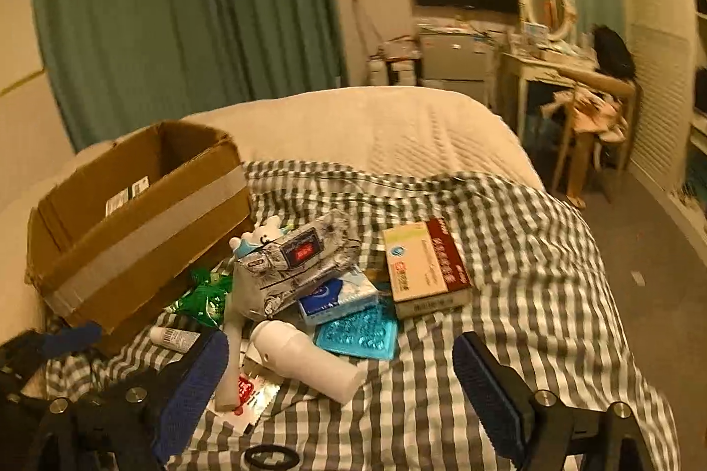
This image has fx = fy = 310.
The vector from the wipes pack at x=292, y=262 to the checked cloth at x=442, y=412 has a length of 176 mm.
The physical width of the medicine box at x=425, y=267 comes out to 73 mm.
The estimated depth of the white bottle at x=307, y=362 from the camera is 230 mm.
Of the checked cloth at x=442, y=412 and the medicine box at x=425, y=267, the shallower in depth is the checked cloth.
Tip to tip, the blue tissue pack at x=337, y=299 measures about 73 mm.
Ranking the red sachet at x=247, y=392 and the teal blister pack at x=357, y=329 by depth, the farther comes out as the teal blister pack.
In camera coordinates, the brown cardboard box at x=142, y=231 has a depth of 261 mm.
Of the wipes pack at x=292, y=262 and the dressing table at x=553, y=61, the more remote from the camera is the dressing table.
